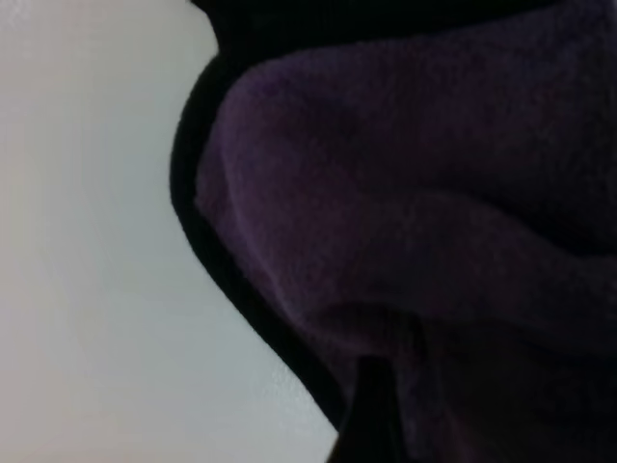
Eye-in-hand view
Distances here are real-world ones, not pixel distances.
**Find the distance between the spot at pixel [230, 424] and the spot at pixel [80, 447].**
5 cm

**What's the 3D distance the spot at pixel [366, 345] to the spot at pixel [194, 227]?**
5 cm

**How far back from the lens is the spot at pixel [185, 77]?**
15 cm

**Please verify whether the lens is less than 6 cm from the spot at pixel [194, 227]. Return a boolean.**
False

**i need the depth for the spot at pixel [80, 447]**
18 cm

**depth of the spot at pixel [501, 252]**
12 cm

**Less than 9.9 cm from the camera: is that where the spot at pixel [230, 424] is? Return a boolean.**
False

